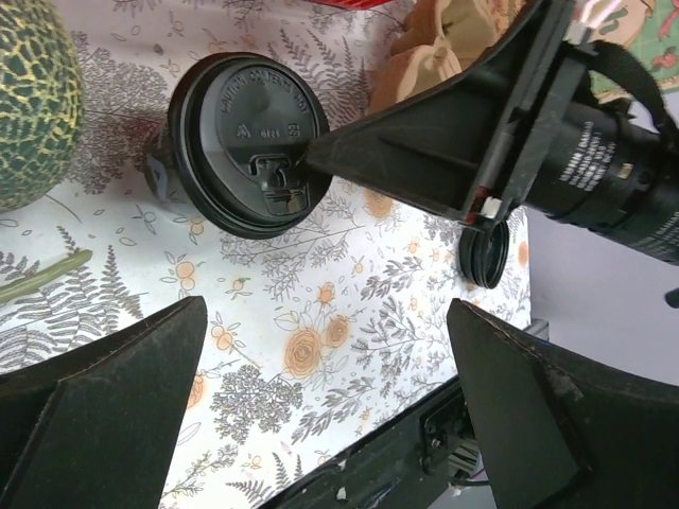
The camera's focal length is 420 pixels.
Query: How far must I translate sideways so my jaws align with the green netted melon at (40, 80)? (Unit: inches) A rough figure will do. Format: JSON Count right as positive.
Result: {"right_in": -4}
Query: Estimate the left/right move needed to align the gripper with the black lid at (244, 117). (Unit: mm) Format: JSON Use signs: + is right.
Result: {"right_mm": -39}
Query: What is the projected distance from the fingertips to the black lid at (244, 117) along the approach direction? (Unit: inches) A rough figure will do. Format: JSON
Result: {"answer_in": 4}
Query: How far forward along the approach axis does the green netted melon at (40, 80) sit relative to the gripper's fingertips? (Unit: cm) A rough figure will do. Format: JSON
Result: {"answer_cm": 4}
